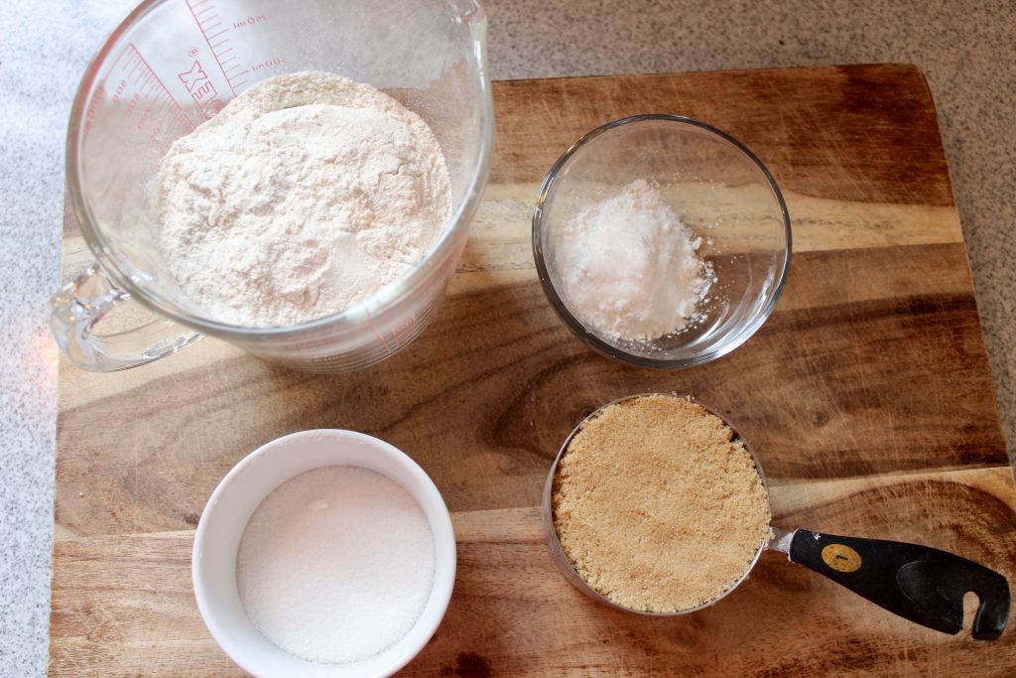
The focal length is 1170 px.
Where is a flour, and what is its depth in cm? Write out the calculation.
Pixel: (299, 201)
Edges: (163, 253), (439, 147)
Apparent size = √((439 − 163)² + (253 − 147)²) = 296 px
Physical size ≈ 10.6 cm
Depth = focal length × physical size / apparent size = 1170 × 10.6 / 296 = 41.9 cm
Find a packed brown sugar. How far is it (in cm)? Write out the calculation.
Pixel: (659, 504)
Edges: (585, 423), (731, 586)
Apparent size = √((731 − 585)² + (586 − 423)²) = 219 px
Physical size ≈ 8.5 cm
Depth = focal length × physical size / apparent size = 1170 × 8.5 / 219 = 45.4 cm
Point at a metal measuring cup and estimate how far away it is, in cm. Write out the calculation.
Pixel: (843, 564)
Edges: (543, 499), (1006, 601)
Apparent size = √((1006 − 543)² + (601 − 499)²) = 474 px
Physical size ≈ 18.3 cm
Depth = focal length × physical size / apparent size = 1170 × 18.3 / 474 = 45.2 cm
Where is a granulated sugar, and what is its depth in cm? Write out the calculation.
Pixel: (336, 564)
Edges: (259, 629), (414, 499)
Apparent size = √((414 − 259)² + (629 − 499)²) = 202 px
Physical size ≈ 7.8 cm
Depth = focal length × physical size / apparent size = 1170 × 7.8 / 202 = 45.2 cm
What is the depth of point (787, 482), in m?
0.48
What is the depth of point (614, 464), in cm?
45.6
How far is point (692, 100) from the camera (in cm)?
50.1
